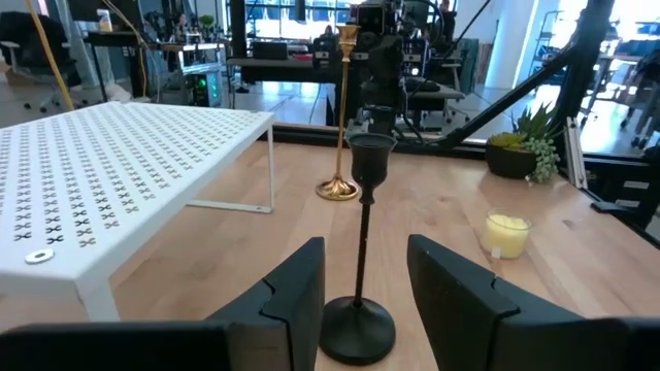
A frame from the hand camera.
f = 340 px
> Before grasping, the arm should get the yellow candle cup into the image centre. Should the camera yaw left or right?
Right.
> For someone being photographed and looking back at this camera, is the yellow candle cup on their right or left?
Left.
